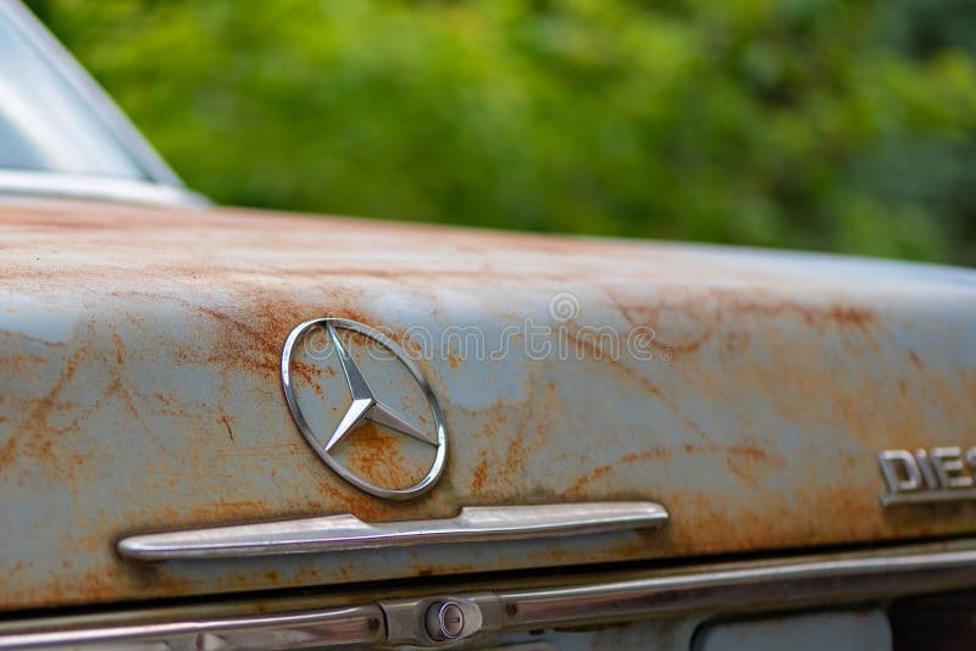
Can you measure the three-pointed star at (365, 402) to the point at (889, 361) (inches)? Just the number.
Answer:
11.3
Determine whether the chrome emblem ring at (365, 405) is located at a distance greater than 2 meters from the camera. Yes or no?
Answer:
No.
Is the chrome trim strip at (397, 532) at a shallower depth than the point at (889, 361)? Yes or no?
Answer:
Yes.
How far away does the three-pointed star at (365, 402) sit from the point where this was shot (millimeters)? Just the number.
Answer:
826
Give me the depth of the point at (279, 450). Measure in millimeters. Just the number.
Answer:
805
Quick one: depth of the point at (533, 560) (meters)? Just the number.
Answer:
0.844
